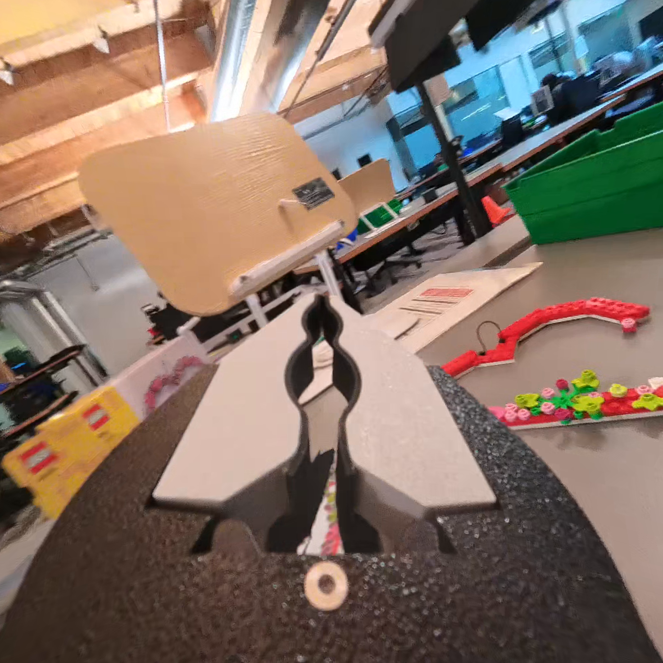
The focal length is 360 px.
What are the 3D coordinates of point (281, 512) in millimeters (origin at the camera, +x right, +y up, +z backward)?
(-11, -38, -76)

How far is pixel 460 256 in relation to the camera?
28.20 inches

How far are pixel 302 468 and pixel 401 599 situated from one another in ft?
0.898

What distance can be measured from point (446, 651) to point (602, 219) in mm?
550

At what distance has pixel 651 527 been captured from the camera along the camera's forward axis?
162 millimetres

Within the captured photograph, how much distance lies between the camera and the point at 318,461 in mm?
321

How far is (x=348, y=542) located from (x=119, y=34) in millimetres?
4907

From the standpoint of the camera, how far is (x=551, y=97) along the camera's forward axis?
478.2 cm

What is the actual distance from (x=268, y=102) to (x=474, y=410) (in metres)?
5.354

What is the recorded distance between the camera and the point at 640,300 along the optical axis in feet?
1.023

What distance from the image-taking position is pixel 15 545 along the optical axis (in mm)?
491

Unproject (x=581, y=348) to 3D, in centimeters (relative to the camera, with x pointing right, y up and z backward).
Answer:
(19.8, -1.5, -29.3)

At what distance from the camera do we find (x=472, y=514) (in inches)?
2.48

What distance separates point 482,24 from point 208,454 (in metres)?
0.870

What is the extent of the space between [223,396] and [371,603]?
5.3 centimetres

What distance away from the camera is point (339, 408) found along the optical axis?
39.4 centimetres

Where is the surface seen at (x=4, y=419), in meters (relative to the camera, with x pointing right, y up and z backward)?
(-3.856, -1.049, -4.165)

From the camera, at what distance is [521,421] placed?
0.801 ft
